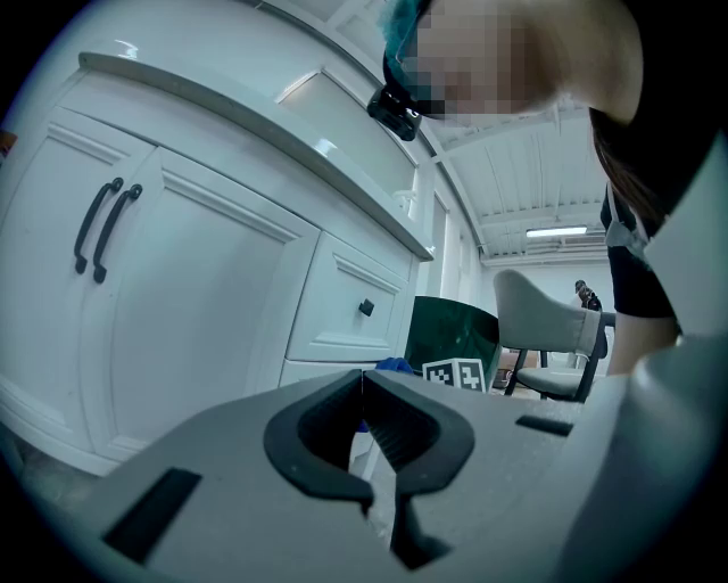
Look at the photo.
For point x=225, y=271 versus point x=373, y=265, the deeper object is point x=373, y=265.
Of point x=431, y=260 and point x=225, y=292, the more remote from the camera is point x=431, y=260.
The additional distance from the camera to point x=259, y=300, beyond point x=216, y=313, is 3.9 centimeters.
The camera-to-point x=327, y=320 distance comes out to 29.1 centimeters.
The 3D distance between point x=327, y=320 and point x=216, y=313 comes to 16.9 centimeters.
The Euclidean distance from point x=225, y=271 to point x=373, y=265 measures 27.0 centimeters.
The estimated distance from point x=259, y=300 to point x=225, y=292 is 4.7 centimeters.
